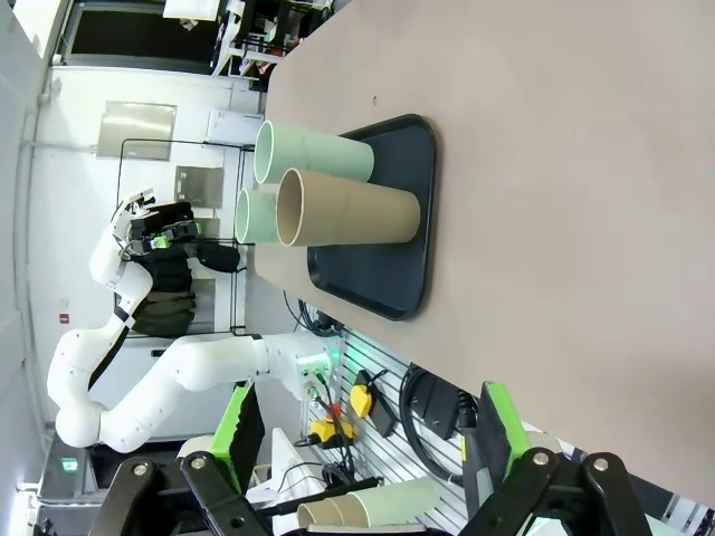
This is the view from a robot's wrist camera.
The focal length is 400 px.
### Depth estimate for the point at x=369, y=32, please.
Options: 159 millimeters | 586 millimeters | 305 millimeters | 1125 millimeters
586 millimeters

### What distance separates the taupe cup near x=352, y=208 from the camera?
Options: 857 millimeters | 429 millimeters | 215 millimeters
429 millimeters

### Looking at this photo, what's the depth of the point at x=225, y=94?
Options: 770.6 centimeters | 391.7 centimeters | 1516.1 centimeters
391.7 centimeters

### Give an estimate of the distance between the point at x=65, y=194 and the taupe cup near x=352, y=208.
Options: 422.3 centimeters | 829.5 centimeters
422.3 centimeters

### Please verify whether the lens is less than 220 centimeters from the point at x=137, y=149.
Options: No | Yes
No

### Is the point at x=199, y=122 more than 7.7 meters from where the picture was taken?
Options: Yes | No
No

